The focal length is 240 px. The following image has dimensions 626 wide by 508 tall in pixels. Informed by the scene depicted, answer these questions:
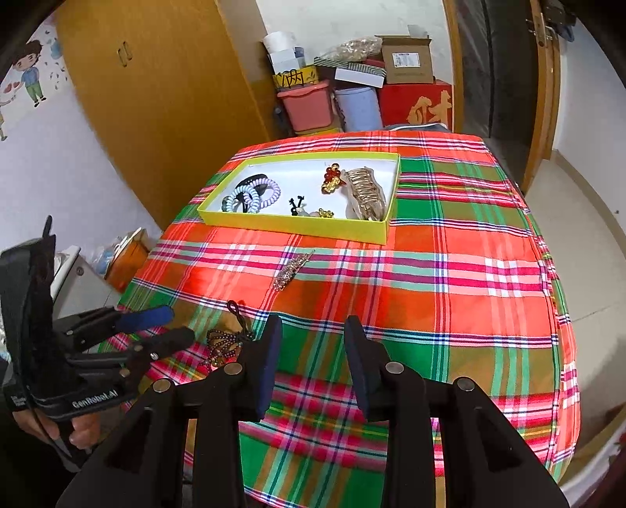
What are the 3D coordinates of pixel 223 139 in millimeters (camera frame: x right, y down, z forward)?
(-337, -469, 790)

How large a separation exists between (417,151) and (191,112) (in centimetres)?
79.8

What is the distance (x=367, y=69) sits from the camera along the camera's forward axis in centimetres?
76.5

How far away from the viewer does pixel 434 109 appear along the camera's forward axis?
2.997 ft

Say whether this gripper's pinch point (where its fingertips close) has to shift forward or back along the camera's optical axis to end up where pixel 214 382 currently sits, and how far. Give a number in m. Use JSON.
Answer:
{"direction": "back", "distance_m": 0.059}

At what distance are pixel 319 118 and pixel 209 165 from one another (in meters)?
0.52

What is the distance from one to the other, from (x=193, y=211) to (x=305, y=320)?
32.1 cm

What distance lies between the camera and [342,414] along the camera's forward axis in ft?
0.51

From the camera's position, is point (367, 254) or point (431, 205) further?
point (431, 205)

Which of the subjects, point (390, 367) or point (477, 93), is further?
point (477, 93)

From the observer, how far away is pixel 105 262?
71.6 cm

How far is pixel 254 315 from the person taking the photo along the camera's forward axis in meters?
0.23

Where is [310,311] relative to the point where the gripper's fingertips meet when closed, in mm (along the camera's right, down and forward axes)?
(-3, 9, 91)

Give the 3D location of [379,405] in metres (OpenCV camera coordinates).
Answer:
(0.022, 0.046, 0.065)

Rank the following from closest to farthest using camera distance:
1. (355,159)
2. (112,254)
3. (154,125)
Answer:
(355,159), (154,125), (112,254)

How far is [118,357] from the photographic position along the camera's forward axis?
0.11m

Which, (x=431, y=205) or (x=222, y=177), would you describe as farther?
(x=222, y=177)

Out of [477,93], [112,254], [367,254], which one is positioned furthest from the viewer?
[477,93]

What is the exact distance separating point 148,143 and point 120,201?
382 mm

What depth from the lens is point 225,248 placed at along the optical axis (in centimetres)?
31.0

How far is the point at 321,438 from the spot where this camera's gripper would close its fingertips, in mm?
97

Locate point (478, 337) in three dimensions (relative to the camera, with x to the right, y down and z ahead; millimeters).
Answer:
(141, 63, 160)

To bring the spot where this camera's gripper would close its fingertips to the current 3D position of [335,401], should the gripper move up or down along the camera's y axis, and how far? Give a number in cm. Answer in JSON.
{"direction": "down", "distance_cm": 7.1}

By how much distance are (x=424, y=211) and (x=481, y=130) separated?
5.810 feet

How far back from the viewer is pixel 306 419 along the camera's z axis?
15.8 cm

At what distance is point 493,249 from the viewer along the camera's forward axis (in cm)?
20.4

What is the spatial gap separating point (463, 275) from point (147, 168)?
1.22 meters
